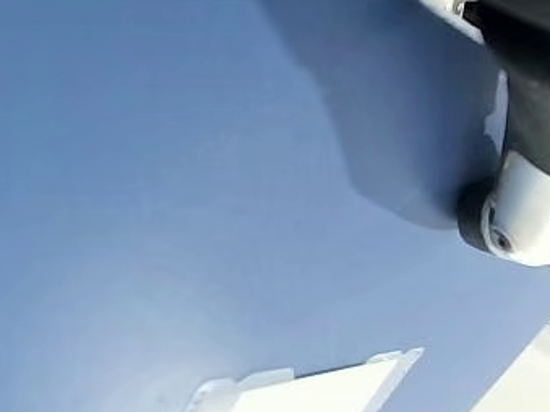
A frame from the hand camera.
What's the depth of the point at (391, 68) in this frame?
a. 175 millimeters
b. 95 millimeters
b
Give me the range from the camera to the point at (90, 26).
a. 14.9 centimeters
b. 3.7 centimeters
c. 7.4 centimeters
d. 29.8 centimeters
c
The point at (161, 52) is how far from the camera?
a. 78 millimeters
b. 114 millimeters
a
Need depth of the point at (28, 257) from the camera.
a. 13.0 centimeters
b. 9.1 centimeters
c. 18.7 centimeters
b
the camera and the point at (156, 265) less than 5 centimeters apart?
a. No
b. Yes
a
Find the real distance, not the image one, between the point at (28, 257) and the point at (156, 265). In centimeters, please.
2.1 centimeters
